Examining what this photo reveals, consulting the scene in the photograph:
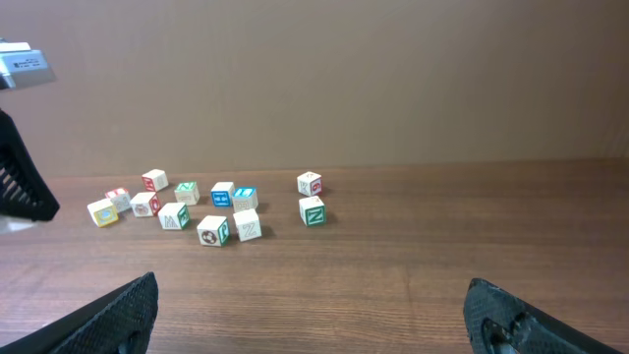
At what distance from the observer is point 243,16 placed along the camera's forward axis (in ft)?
1.742

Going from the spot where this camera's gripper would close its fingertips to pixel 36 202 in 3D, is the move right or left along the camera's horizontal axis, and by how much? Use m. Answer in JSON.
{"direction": "left", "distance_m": 0.196}

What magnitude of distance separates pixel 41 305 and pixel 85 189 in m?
0.340

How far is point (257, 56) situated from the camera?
21.99 inches

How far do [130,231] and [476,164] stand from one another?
0.606 metres

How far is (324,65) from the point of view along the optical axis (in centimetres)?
55.5

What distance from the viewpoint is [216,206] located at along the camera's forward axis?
0.525m

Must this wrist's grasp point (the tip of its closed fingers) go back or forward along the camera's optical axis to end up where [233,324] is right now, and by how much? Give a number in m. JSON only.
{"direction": "forward", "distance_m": 0.216}

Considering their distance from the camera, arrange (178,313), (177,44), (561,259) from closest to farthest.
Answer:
1. (178,313)
2. (561,259)
3. (177,44)

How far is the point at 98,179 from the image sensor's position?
67.5 cm

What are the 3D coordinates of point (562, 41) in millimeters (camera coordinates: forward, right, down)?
(508, 404, -216)

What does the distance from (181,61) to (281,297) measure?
45.7 cm

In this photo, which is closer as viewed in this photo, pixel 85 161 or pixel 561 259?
pixel 561 259

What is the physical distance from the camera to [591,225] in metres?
0.408

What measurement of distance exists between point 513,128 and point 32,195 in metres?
0.674

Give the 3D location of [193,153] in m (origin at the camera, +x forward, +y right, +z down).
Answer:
(0.655, -0.243, -0.046)

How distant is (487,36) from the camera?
514mm

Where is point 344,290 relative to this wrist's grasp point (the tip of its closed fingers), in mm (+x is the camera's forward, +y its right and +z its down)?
(246, 35, 88)

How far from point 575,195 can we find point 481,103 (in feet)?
0.670

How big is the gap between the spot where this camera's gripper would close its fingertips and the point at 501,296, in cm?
5.0

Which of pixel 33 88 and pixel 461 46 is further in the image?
pixel 33 88

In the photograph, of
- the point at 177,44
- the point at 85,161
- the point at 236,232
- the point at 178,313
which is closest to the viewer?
the point at 178,313

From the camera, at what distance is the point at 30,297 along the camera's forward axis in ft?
1.199

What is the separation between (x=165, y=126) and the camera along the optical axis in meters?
0.632

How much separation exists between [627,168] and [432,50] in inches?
15.32

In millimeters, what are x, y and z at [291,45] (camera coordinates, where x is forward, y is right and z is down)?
(545, -35, -223)
